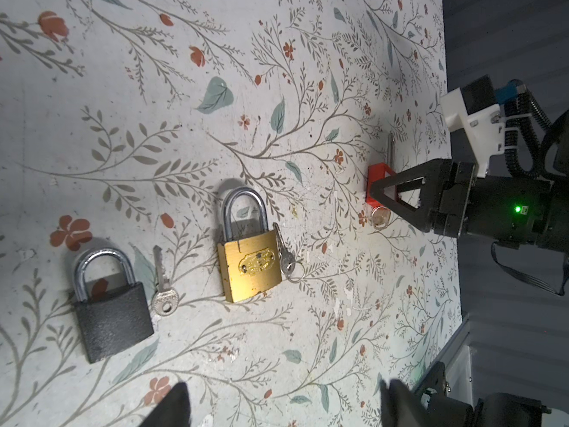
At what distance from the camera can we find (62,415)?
135 millimetres

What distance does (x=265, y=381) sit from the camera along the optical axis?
0.733 feet

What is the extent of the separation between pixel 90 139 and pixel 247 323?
0.488ft

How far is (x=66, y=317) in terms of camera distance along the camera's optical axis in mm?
140

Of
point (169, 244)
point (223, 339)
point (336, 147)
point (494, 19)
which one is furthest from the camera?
point (494, 19)

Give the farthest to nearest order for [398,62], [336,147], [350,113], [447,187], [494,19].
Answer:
[494,19]
[398,62]
[350,113]
[336,147]
[447,187]

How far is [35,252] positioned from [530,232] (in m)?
0.347

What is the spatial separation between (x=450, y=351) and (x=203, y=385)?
53.8 centimetres

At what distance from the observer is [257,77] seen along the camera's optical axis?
23.7cm

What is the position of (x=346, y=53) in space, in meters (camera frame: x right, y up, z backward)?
(0.070, 0.166, -0.335)

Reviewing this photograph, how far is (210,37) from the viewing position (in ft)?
0.684

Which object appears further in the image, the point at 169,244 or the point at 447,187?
the point at 447,187

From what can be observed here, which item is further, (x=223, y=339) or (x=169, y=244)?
(x=223, y=339)

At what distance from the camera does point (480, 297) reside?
2.078ft

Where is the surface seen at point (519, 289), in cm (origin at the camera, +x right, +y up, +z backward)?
(48.4, -14.6, -58.4)

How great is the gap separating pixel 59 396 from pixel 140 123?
0.137 metres

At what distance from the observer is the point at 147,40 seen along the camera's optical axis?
6.99 inches

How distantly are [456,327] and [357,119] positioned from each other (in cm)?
47.4

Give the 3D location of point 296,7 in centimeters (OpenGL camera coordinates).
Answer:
(1.2, 17.5, -27.6)

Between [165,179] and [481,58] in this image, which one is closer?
[165,179]

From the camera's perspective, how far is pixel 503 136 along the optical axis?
281 mm

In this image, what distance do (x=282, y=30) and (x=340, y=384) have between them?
0.321 m

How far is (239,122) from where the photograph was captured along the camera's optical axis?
22.3 centimetres
